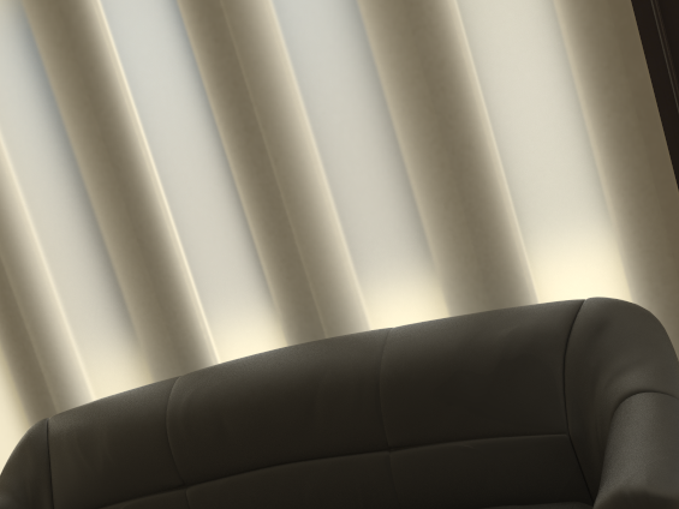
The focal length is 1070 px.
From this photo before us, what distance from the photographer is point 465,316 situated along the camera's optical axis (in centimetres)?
301

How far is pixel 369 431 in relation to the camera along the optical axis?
9.69 ft

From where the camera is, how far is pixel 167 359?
3.62 m

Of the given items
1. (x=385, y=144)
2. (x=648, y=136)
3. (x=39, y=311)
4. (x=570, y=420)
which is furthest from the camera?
(x=39, y=311)

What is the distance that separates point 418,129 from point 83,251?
125 centimetres

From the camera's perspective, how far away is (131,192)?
11.6 ft

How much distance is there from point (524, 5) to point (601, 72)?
284 mm

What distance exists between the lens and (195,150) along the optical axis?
11.2ft

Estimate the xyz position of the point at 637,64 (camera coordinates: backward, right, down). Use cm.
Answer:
(-293, 81, -52)

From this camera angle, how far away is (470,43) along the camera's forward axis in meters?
3.07

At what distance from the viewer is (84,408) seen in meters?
3.48

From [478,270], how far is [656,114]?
68cm

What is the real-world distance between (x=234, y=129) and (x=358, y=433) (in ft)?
3.44

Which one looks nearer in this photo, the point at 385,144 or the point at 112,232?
the point at 385,144

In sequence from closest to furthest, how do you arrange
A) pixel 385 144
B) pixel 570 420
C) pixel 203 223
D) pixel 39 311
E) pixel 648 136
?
pixel 570 420, pixel 648 136, pixel 385 144, pixel 203 223, pixel 39 311

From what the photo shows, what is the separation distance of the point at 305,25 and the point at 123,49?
63 centimetres

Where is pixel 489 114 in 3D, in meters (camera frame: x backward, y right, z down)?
(-3.09, 0.43, -0.40)

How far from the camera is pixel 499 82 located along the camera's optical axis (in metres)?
3.07

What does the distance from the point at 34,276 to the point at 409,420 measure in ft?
5.07

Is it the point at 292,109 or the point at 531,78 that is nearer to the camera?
the point at 531,78

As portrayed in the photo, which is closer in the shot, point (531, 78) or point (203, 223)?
point (531, 78)

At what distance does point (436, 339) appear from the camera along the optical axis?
9.71 ft

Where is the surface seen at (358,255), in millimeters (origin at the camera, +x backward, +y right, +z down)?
(-3315, 60, 3)
